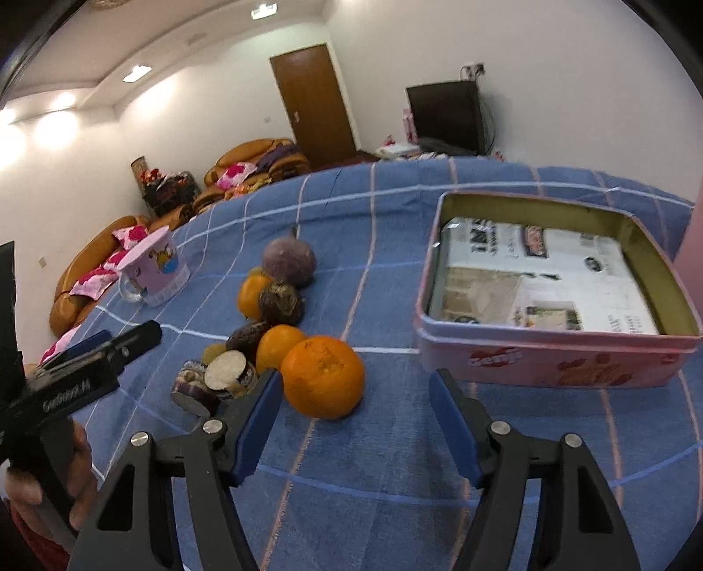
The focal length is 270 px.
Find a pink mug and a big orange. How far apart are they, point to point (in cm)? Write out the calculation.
Pink mug: pixel (152, 266), depth ≈ 28.4 cm
Big orange: pixel (323, 371), depth ≈ 13.2 cm
Offset across the image ≈ 26.7 cm
Depth offset = 28.4 - 13.2 = 15.2 cm
Distance = √(offset across the image² + depth offset²) = √(26.7² + 15.2²) = 30.7 cm
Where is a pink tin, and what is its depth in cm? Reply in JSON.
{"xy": [482, 353], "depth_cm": 12.1}
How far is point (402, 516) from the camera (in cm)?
9.5
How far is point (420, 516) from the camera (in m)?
0.09
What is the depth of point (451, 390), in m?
0.09
